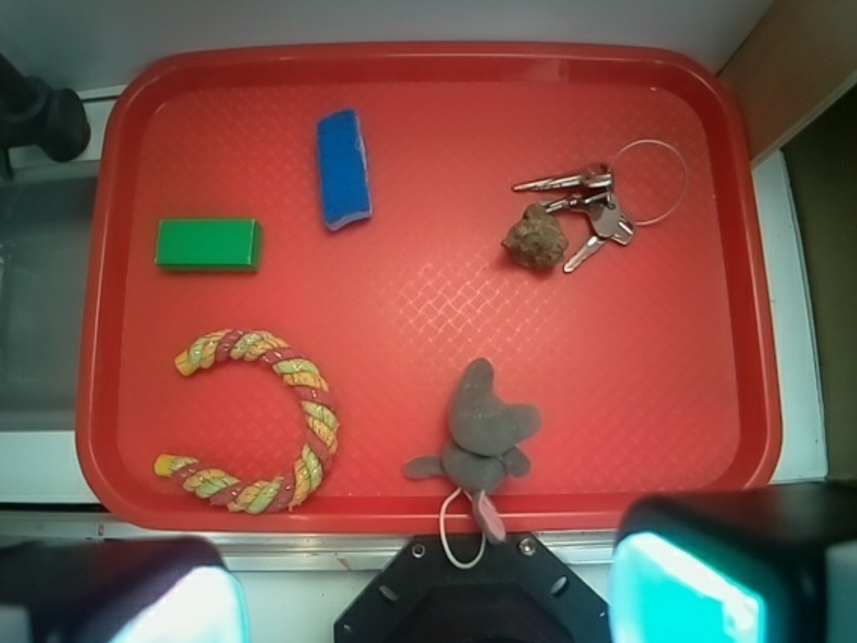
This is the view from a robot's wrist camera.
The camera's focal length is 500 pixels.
Ignore everything else; how wide is the blue sponge, in centimetres? Reply in plain English.
My estimate is 2.9 cm.
The green block — real length, in centimetres? Reply in plain English.
Best guess, 6.3 cm.
Give me the width of the tray, please. Report lengths in centimetres. Reply in plain English.
40.3 cm, roughly.
Please tell me the depth of the blue sponge as seen from the camera. Report lengths in centimetres. Reply in plain English.
29.4 cm from the camera.
Report the point-to-point distance between the blue sponge at (343, 168) and the green block at (208, 245). Report lengths in centimetres. Reply in plain English.
Roughly 9.1 cm.
